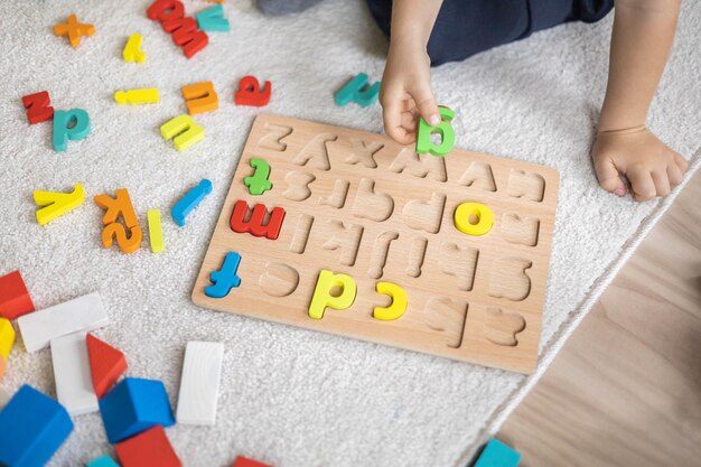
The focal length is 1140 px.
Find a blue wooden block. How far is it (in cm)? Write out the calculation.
Position in the image: (134, 408)
Edge pixels: (102, 420), (167, 395)
Size in pixels = sqrt((167 - 102)^2 + (420 - 395)^2) = 70 px
Physical size ≈ 5.3 cm
Depth = focal length * physical size / size in pixels = 1140 * 5.3 / 70 = 86.3 cm
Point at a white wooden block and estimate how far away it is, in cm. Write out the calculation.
Position in the image: (62, 320)
Edge pixels: (21, 334), (103, 307)
Size in pixels = sqrt((103 - 21)^2 + (334 - 307)^2) = 86 px
Physical size ≈ 7.0 cm
Depth = focal length * physical size / size in pixels = 1140 * 7.0 / 86 = 92.8 cm
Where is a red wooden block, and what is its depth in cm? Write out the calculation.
Position in the image: (104, 364)
Edge pixels: (96, 337), (109, 390)
Size in pixels = sqrt((109 - 96)^2 + (390 - 337)^2) = 55 px
Physical size ≈ 4.2 cm
Depth = focal length * physical size / size in pixels = 1140 * 4.2 / 55 = 87.1 cm
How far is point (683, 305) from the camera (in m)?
0.960
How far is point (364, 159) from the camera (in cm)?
102.4
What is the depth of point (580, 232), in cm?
98.9
